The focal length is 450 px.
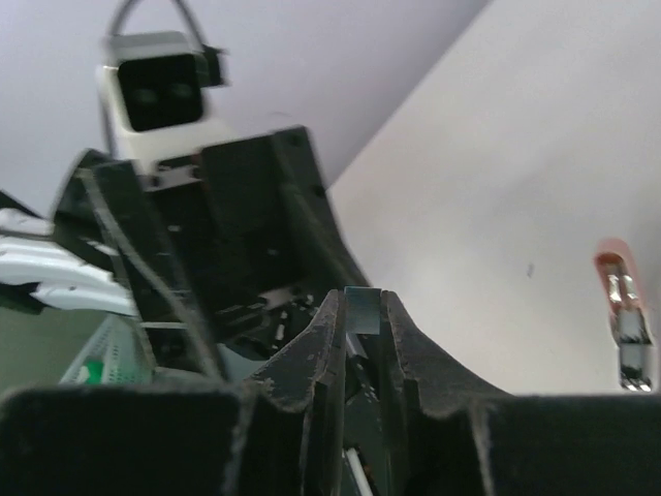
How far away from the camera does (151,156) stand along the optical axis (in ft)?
0.77

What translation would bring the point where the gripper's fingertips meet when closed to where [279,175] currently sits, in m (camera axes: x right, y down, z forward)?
(-0.038, -0.057, 0.094)

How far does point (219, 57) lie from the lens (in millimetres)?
232

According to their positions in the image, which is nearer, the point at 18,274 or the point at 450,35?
the point at 18,274

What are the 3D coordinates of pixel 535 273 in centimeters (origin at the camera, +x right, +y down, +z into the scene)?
(18.6, 2.3, 38.6)

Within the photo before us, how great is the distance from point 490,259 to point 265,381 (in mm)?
391

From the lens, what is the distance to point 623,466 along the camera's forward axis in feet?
0.10

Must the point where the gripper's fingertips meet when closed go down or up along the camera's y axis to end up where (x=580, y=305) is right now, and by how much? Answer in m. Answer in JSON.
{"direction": "down", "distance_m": 0.029}

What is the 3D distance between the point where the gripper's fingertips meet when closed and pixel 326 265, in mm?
66

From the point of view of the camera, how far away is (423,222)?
525mm

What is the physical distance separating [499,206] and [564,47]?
21.0 cm

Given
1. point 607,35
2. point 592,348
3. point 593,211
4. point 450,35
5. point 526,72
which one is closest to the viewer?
point 592,348

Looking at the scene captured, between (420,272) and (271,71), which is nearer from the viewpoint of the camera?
(420,272)

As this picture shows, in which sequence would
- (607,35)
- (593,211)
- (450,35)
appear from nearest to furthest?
(593,211)
(607,35)
(450,35)

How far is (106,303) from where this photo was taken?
1.599 feet

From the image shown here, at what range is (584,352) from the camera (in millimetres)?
325

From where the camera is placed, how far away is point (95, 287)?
0.47m

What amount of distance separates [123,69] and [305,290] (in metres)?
0.14

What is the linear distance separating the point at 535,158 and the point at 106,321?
2.791 ft

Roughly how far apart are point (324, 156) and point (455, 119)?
0.26 m

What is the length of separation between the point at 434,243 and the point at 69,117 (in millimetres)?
518

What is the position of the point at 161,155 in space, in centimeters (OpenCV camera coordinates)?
(-8.6, -4.7, 23.5)

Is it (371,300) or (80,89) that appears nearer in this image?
(371,300)

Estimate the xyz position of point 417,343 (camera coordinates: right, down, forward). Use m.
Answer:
(0.019, 0.021, 0.096)

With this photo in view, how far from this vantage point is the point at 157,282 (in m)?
0.19

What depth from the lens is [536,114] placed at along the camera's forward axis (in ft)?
1.54

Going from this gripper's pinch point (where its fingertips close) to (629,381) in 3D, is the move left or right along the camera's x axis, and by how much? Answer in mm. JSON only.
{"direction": "right", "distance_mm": 192}
